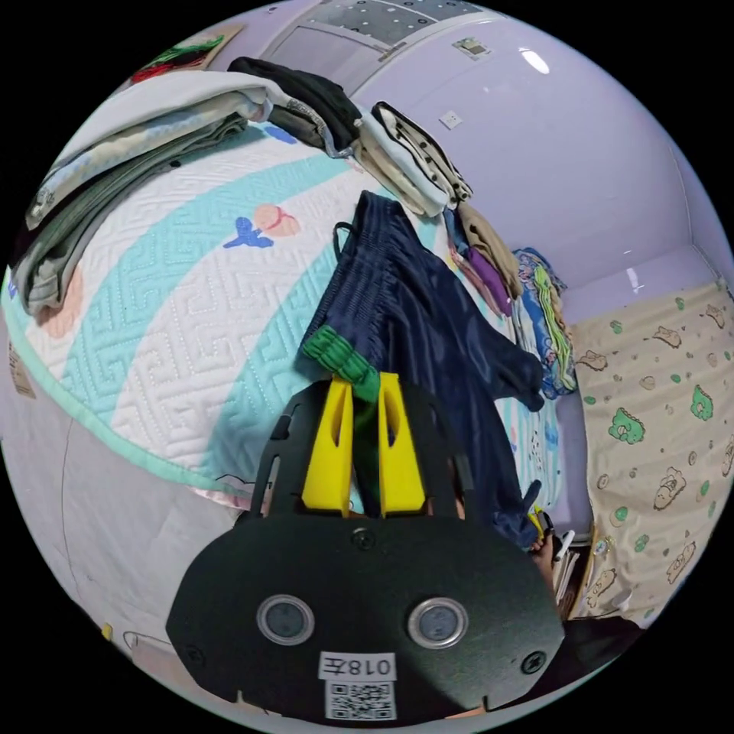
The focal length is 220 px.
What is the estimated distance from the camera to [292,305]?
24.8 centimetres

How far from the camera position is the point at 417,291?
37.9 cm

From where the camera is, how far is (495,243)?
2.354 ft

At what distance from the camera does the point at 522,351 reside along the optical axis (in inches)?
32.31

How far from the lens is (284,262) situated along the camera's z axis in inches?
9.80

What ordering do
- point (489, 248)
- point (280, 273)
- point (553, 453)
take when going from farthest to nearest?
point (553, 453)
point (489, 248)
point (280, 273)

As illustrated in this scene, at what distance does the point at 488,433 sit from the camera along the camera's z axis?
0.475 meters

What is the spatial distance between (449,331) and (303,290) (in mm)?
310

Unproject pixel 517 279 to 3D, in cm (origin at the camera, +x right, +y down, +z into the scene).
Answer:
(69.4, -44.3, 81.8)

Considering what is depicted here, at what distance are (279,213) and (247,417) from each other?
0.294 metres

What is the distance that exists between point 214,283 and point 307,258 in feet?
0.458

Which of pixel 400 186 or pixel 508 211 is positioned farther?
pixel 508 211

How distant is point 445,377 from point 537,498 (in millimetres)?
1273

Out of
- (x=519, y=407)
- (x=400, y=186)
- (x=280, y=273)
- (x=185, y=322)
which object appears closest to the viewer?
(x=185, y=322)

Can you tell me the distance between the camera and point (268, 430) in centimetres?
21.2

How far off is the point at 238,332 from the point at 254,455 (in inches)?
5.20

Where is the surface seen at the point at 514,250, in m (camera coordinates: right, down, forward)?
(1.432, -1.223, 1.645)

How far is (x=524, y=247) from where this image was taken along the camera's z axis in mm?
1591

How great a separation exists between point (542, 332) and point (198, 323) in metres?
1.789

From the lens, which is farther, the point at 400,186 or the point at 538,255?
the point at 538,255

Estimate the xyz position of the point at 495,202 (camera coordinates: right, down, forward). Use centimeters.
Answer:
(112.0, -153.3, 136.1)

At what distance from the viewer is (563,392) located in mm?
1457

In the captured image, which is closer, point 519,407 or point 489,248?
point 489,248
